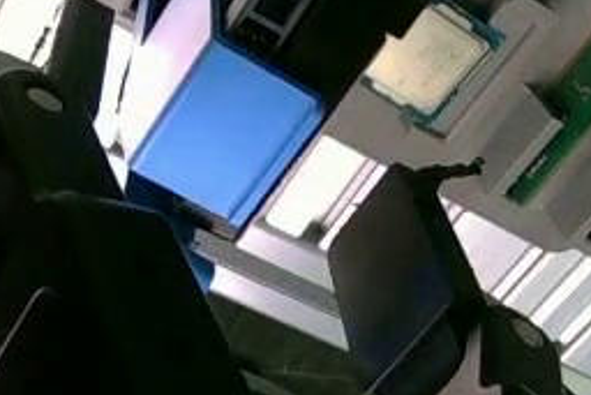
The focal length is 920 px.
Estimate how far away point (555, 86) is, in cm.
30.0
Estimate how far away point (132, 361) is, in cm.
7.5
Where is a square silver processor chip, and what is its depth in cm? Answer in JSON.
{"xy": [421, 68], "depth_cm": 28.7}
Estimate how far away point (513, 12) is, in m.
0.282
